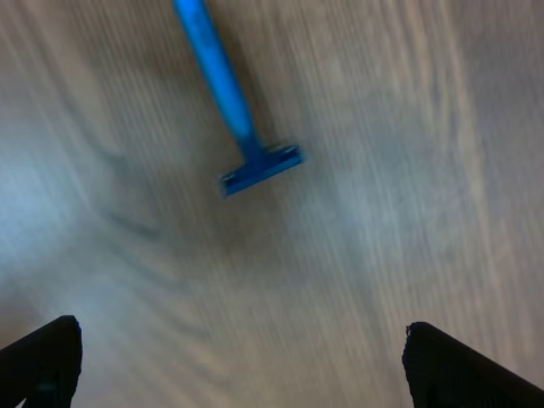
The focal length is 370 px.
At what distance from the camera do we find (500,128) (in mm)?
184

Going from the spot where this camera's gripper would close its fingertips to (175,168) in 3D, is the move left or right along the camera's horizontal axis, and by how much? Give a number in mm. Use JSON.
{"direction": "left", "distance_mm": 39}

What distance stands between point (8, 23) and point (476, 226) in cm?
24.2

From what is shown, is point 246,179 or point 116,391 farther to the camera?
point 116,391

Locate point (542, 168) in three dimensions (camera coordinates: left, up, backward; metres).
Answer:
(-0.134, 0.018, -0.191)

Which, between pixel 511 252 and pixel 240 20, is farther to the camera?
pixel 511 252

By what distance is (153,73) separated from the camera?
0.539ft

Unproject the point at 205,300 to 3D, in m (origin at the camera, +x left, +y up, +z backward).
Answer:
(0.035, -0.051, -0.190)

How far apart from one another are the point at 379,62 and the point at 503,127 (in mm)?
70

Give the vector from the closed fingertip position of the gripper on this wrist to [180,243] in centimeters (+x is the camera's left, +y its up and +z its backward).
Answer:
(3.8, 1.4, -8.8)

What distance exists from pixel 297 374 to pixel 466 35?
0.190 m

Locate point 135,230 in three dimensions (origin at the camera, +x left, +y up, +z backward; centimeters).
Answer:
(6.8, -1.3, -17.9)

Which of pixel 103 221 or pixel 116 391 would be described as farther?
pixel 116 391

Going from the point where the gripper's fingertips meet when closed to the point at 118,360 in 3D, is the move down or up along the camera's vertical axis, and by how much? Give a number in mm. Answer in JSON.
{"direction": "down", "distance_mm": 52}

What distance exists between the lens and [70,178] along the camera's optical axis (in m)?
0.171

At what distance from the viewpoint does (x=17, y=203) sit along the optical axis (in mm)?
171

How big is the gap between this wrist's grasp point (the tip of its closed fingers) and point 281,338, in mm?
112

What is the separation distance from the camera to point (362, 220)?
0.618 feet

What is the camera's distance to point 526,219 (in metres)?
0.196

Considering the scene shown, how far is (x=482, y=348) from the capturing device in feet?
0.694

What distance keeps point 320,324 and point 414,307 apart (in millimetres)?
51

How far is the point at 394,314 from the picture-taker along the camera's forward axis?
0.202 meters

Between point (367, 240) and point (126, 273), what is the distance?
12.4 cm

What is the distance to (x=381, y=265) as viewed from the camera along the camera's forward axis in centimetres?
19.5

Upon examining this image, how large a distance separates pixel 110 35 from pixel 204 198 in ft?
0.279
